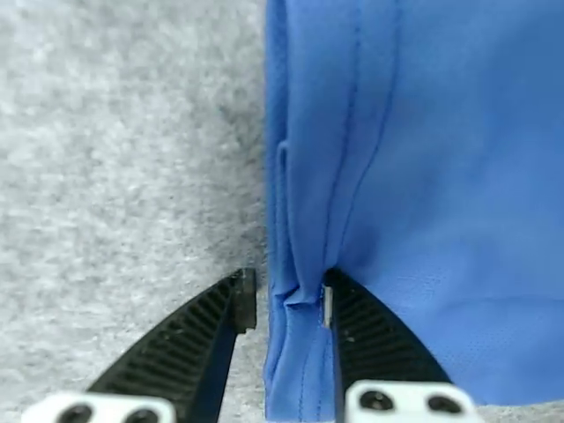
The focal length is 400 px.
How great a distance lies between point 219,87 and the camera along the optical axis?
0.319 feet

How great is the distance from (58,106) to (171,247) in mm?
51

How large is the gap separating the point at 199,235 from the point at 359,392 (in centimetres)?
6.8

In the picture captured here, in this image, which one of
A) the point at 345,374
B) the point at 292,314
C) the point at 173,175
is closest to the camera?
the point at 345,374

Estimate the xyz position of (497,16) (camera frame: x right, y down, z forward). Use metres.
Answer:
(0.048, -0.040, 0.085)

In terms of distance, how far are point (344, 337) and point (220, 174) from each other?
0.054 meters

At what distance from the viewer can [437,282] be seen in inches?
5.19

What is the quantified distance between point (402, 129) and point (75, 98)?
79 mm

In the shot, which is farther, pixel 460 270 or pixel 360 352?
pixel 460 270

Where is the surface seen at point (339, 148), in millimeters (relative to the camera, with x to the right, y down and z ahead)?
(17, -15, 102)

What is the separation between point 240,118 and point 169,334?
5.6cm

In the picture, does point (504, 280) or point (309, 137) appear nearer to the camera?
point (309, 137)

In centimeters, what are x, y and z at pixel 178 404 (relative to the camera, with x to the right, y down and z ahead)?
(-1.8, 3.7, 7.6)

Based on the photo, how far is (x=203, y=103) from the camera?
99mm

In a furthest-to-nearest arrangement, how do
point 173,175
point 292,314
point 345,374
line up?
point 292,314
point 173,175
point 345,374

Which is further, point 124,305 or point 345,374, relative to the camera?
point 124,305

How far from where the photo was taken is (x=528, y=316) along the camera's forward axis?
0.142 metres

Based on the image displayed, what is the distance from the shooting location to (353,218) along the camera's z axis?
4.62 inches

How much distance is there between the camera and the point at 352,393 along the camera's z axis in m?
0.074

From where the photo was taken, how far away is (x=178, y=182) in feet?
0.366

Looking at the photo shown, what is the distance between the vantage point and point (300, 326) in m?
0.136

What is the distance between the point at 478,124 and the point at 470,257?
46mm

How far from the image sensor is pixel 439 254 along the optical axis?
12.6cm
